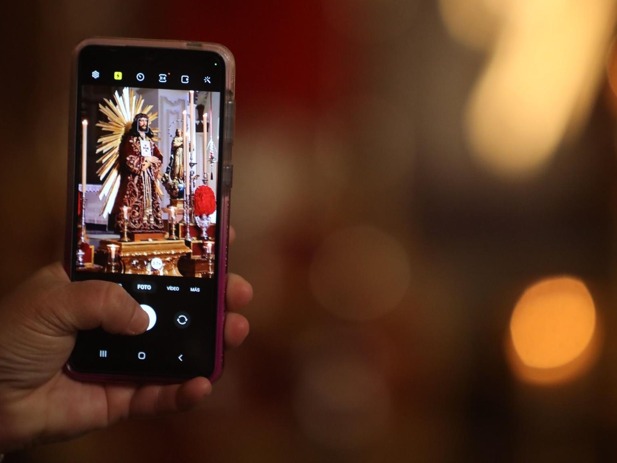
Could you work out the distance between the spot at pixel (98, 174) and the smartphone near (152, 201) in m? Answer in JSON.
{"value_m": 0.031}
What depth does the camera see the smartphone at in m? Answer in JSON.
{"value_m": 0.355}
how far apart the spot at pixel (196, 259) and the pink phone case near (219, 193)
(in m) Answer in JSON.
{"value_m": 0.035}
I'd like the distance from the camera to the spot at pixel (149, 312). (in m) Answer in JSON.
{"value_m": 0.357}
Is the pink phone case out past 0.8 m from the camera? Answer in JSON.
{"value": false}
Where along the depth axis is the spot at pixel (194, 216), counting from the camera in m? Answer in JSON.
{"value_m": 0.358}
